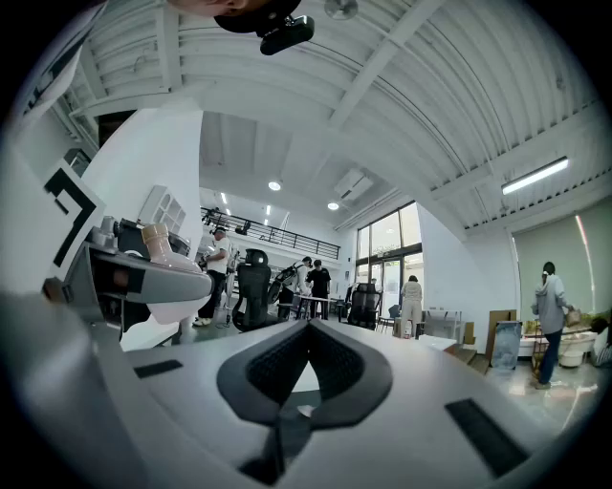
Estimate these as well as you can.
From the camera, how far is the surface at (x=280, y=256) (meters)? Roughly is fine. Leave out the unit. 6.8
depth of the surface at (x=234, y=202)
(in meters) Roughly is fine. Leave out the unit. 7.0
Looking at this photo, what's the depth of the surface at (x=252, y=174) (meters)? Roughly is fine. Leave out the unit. 6.4
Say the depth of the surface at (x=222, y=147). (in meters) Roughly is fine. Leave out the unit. 5.0
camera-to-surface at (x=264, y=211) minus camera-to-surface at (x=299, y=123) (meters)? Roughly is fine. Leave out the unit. 6.3
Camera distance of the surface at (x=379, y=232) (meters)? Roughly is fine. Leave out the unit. 5.9
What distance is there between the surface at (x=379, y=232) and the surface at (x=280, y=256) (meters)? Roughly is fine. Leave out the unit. 4.6
